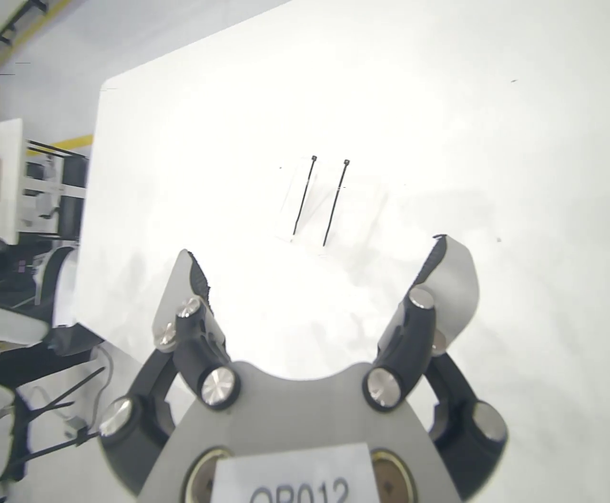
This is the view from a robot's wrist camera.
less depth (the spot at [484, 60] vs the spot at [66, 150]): spot at [484, 60]
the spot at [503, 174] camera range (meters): 0.185
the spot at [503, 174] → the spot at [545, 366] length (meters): 0.160
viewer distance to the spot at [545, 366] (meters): 0.171
